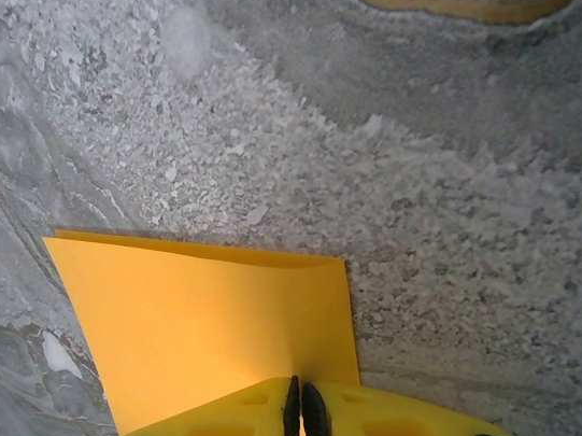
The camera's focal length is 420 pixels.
Next: the point at (x=61, y=280) or the point at (x=545, y=311), which is closer to the camera?
The point at (x=545, y=311).
Next: the point at (x=522, y=290) or the point at (x=225, y=135), which is closer to the camera?
The point at (x=522, y=290).
Next: the point at (x=467, y=238) or the point at (x=247, y=353), which is closer to the camera?
The point at (x=467, y=238).
Checking: how far is the point at (x=8, y=54) from my camera right now?
4.3 in.
Judging from the image, how far is the point at (x=247, y=353) from the point at (x=225, y=135)?
1.9 in.
